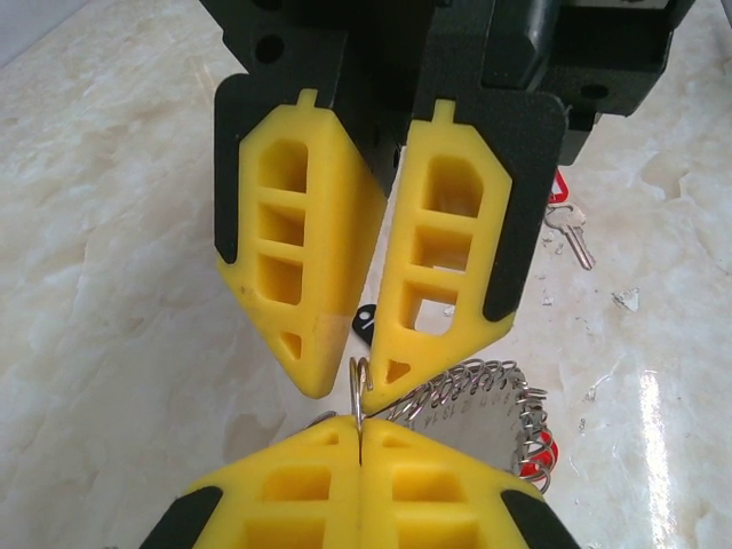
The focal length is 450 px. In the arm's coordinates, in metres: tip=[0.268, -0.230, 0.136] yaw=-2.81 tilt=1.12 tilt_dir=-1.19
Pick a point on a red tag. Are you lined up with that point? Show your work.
Red tag: pixel (563, 191)
Where the gripper would land if lowered straight down: (388, 537)
Offset right in the image ≈ 0.121 m
Offset up in the image ≈ 0.196 m
Image right, in the arm's axes = (cos(yaw), sin(yaw)) = (cos(-2.81), sin(-2.81)) = (-0.946, -0.326)
Image up, in the arm's axes = (-sin(yaw), cos(yaw)) = (0.326, -0.946)
Move = offset right * image right + offset up * image up = 0.121 * (-0.946, -0.326) + 0.196 * (0.326, -0.946) = (-0.051, -0.225) m
New position = tip + move = (0.268, -0.230) + (-0.051, -0.225) = (0.217, -0.455) m
Distance to move = sqrt((-0.051)^2 + (-0.225)^2) = 0.231 m
Lined up (within 0.02 m)? 0.231 >= 0.02, so no
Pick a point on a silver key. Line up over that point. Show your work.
Silver key: pixel (565, 217)
Where the gripper would land if lowered straight down: (388, 537)
Offset right in the image ≈ 0.118 m
Offset up in the image ≈ 0.174 m
Image right, in the arm's axes = (cos(yaw), sin(yaw)) = (cos(-2.81), sin(-2.81)) = (-0.946, -0.326)
Image up, in the arm's axes = (-sin(yaw), cos(yaw)) = (0.326, -0.946)
Move = offset right * image right + offset up * image up = 0.118 * (-0.946, -0.326) + 0.174 * (0.326, -0.946) = (-0.055, -0.203) m
New position = tip + move = (0.268, -0.230) + (-0.055, -0.203) = (0.213, -0.433) m
Distance to move = sqrt((-0.055)^2 + (-0.203)^2) = 0.210 m
Lined up before the move (within 0.02 m)? 0.210 >= 0.02, so no
